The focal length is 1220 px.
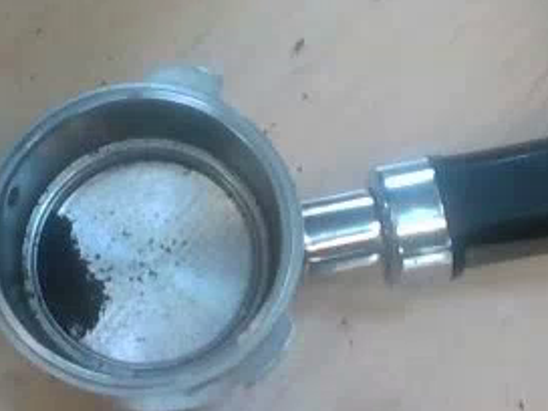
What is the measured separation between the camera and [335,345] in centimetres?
27.1

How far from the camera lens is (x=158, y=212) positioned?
0.274 metres

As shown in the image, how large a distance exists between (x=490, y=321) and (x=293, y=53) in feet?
0.261

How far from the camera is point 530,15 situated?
0.317 m

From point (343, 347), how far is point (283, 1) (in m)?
0.089

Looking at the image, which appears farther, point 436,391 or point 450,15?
point 450,15

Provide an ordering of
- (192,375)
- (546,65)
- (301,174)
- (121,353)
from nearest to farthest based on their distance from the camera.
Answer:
1. (192,375)
2. (121,353)
3. (301,174)
4. (546,65)

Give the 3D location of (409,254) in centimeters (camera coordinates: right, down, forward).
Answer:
(2.8, 1.0, 25.5)

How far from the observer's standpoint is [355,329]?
273 mm

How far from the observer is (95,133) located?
0.257 metres

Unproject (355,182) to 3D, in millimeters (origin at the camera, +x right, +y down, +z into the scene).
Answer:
(19, -5, 288)

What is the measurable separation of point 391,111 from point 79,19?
0.255 feet

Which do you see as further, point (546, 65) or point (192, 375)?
point (546, 65)

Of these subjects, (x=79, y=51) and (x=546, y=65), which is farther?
(x=546, y=65)

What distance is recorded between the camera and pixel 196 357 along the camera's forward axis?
254mm

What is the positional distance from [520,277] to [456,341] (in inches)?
0.93

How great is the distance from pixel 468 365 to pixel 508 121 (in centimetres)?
6.4

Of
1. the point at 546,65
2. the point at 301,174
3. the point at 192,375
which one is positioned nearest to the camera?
the point at 192,375

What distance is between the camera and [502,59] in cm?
31.0

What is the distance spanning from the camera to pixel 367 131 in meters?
0.294

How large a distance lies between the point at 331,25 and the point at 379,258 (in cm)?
6.9

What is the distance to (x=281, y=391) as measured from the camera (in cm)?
26.4

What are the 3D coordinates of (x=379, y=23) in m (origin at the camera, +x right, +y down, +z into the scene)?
(0.026, -0.045, 0.307)
